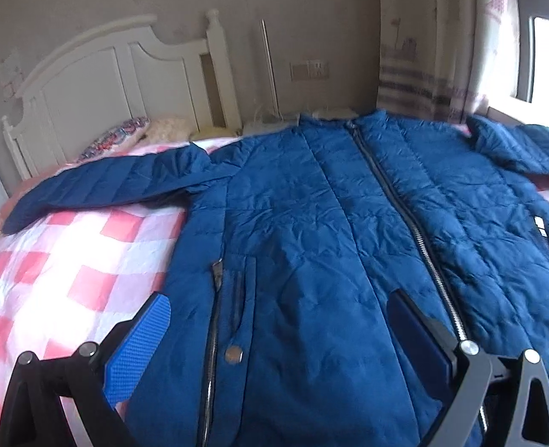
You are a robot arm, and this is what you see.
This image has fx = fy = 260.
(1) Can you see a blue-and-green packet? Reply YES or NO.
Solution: NO
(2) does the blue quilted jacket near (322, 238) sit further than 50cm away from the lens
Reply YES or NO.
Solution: NO
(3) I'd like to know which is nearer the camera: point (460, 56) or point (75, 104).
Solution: Point (460, 56)
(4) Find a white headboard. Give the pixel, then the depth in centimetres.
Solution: (118, 67), 90.0cm
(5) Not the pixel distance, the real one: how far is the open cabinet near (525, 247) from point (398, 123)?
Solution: Not in frame
